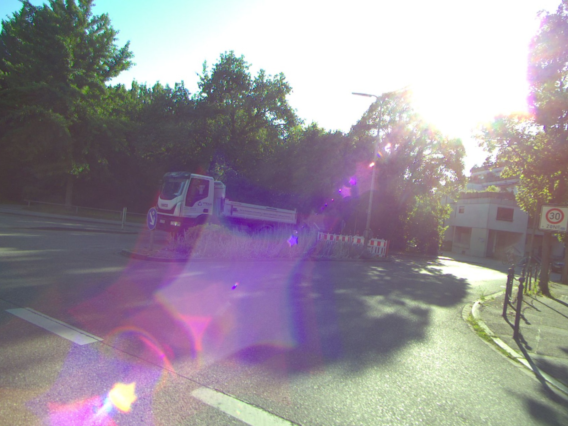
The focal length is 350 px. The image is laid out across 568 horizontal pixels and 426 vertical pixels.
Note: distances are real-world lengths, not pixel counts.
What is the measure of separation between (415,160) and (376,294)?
68.7ft

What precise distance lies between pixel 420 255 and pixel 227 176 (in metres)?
17.4

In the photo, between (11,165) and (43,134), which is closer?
(43,134)

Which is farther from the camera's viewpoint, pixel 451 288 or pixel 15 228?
pixel 15 228

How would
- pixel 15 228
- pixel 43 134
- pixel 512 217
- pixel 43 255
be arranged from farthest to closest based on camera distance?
pixel 512 217 → pixel 43 134 → pixel 15 228 → pixel 43 255

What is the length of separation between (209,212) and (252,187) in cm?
1223

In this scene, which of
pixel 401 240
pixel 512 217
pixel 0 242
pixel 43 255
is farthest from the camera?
pixel 512 217

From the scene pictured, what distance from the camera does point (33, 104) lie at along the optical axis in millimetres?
22701

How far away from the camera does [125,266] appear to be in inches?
325

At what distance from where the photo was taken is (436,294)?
9893mm

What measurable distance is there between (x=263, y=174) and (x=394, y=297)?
71.5 feet

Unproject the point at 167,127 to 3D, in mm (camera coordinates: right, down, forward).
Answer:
(-7762, -5515, 24367)

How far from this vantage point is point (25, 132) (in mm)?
21655

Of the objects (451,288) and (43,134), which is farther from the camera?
(43,134)

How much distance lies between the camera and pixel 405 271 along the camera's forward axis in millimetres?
15255

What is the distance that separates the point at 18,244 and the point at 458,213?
4581 cm

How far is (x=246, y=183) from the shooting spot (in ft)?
85.2

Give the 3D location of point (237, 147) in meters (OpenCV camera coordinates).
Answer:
(-3.45, -4.76, 27.04)

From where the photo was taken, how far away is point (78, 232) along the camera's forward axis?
14.7 metres

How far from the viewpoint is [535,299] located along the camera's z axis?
1111cm

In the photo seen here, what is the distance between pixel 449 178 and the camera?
26.3m

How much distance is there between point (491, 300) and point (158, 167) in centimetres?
2536

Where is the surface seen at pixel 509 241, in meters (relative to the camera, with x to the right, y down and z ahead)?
(27.03, 3.26, 40.14)
